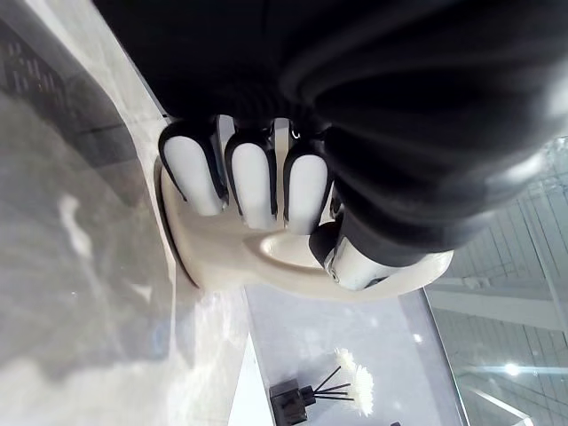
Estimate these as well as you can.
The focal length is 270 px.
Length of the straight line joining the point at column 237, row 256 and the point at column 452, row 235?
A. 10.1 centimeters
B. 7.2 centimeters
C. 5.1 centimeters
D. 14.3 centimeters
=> A
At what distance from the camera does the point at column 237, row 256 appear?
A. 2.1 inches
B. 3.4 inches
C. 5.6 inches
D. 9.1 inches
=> C
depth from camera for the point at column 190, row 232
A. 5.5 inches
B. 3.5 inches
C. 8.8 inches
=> A
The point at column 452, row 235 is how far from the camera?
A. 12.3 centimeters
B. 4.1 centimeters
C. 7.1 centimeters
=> C
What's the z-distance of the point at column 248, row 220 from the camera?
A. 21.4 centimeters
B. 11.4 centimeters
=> B
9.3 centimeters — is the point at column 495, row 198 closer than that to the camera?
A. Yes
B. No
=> A
